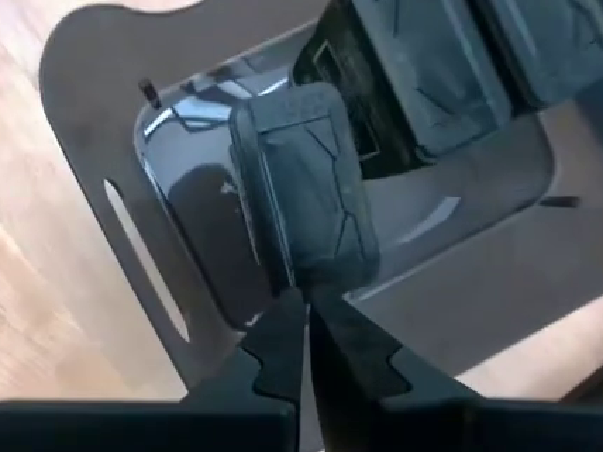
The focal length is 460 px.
Q: Guess how far pixel 534,199 is from the lens. Answer in m. Return JSON.
A: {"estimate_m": 0.229}
Q: Pixel 109,102 vs pixel 357,21: is the first one nearer the camera? Return JSON.
A: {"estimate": false}
Q: Checking: how far is pixel 52,95 from my camera right now (m)? Return JSON.
A: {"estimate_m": 0.183}
Q: What's the distance to pixel 281,96 from the camera position (m)? Return JSON.
A: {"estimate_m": 0.119}
Q: Straight-line distance, pixel 357,21 to pixel 281,96 (m)? Return JSON.
A: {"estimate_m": 0.030}
Q: distance camera pixel 427,100
Answer in m. Return JSON.
A: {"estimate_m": 0.127}
Q: How far does pixel 593,73 lie from the point of view of this shot (m)? Return JSON.
A: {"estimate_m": 0.137}
Q: Using depth, how far is pixel 593,73 from pixel 52,95 (m)? Return JSON.
A: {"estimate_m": 0.193}
